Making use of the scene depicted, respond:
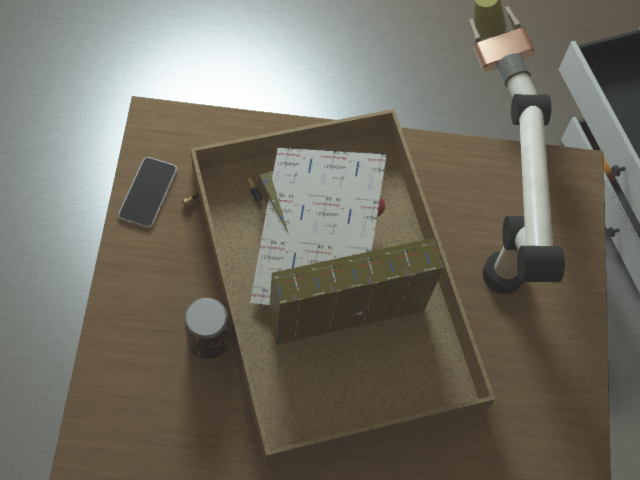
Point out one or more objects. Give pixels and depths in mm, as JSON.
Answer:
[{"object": "phone", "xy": [147, 192], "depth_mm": 2030}]

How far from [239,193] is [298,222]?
16.2 cm

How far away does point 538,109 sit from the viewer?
2016 millimetres

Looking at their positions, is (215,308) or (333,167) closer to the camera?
(215,308)

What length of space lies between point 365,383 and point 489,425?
22.8 centimetres

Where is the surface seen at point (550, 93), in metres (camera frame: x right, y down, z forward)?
(0.668, -0.425, 3.105)

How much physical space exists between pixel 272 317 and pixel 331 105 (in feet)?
4.198

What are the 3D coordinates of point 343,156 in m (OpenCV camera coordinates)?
(0.043, -0.153, 1.958)

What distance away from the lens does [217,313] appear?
182.0 centimetres

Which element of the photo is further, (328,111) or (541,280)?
(328,111)

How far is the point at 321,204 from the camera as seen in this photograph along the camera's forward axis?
194.5 cm

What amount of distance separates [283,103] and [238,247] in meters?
1.114

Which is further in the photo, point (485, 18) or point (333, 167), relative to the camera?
point (485, 18)

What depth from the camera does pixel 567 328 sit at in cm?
196.6

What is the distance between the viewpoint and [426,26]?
3186mm

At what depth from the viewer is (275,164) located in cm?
199.2

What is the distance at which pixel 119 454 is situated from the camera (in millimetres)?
1814

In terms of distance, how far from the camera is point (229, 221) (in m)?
2.019
